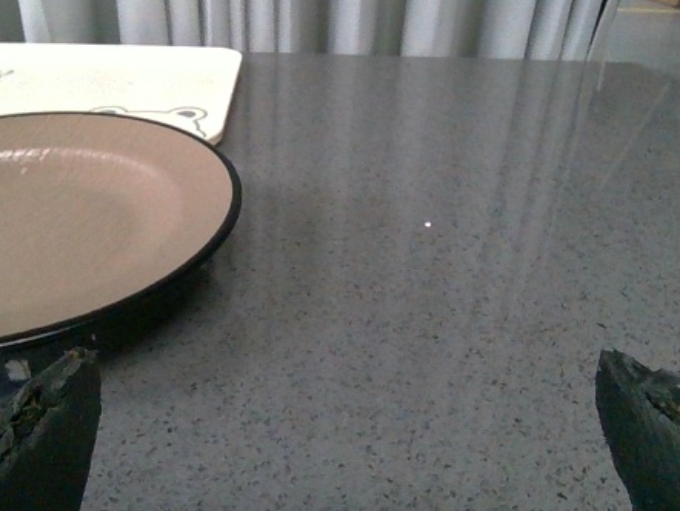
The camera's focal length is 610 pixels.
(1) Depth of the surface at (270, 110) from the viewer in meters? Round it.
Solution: about 0.54m
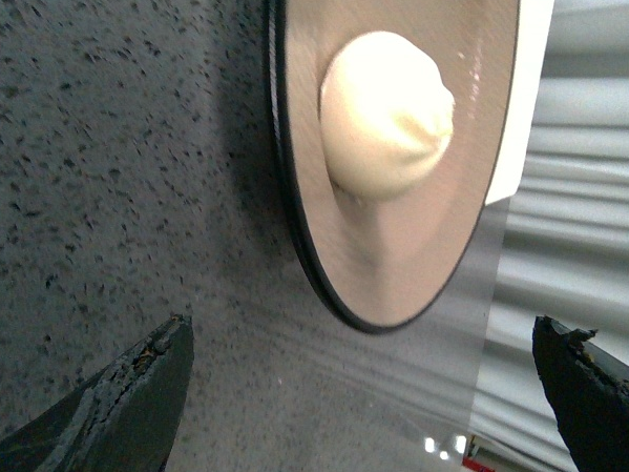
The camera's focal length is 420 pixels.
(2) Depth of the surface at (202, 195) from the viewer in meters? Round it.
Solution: about 0.14m
